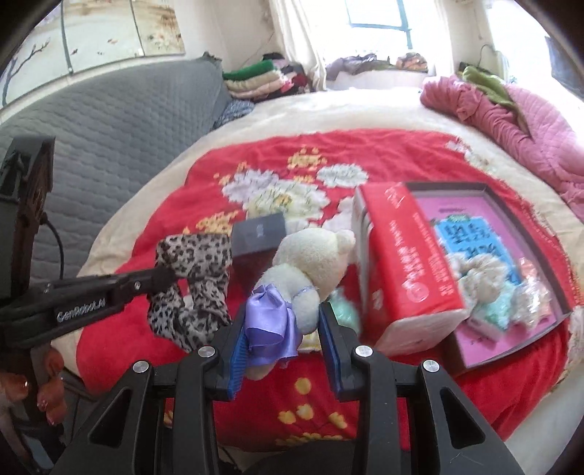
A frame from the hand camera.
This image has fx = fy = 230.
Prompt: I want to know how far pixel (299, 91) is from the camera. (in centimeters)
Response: 158.7 centimeters

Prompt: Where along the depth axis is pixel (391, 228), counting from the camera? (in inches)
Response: 7.7 inches

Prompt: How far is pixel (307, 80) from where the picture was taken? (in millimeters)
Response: 1959 millimeters

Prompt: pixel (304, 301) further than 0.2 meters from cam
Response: no

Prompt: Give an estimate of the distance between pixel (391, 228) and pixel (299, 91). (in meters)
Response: 1.929 meters

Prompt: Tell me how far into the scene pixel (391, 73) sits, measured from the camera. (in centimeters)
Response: 193.4 centimeters

